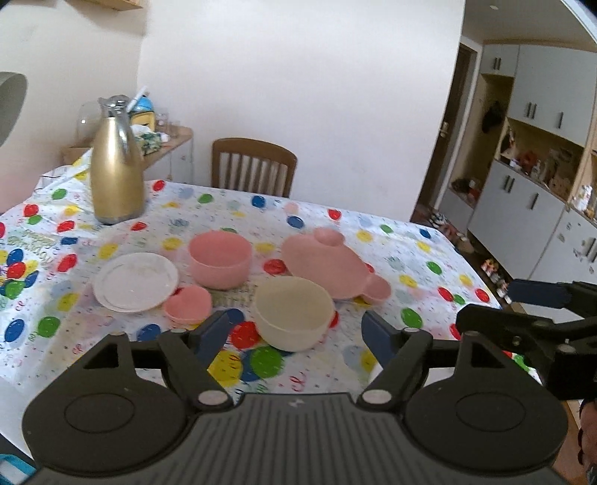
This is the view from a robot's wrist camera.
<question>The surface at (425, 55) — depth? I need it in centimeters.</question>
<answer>107.1cm</answer>
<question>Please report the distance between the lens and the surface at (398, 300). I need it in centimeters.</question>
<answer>51.2cm</answer>
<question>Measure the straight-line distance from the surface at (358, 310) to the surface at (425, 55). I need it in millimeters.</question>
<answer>1373mm</answer>
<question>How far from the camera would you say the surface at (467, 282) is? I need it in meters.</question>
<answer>0.609m</answer>
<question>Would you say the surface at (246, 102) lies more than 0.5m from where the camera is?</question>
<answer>Yes</answer>
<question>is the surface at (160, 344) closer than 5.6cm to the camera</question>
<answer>No</answer>
